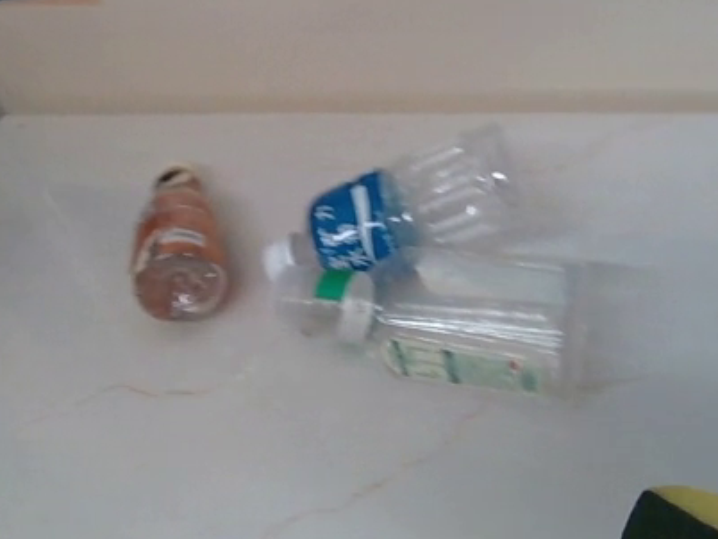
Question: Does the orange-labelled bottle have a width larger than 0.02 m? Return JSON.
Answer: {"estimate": true}

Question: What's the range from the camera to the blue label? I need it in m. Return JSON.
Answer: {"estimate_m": 0.394}

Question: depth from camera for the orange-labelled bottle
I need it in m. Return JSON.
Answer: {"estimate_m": 0.417}

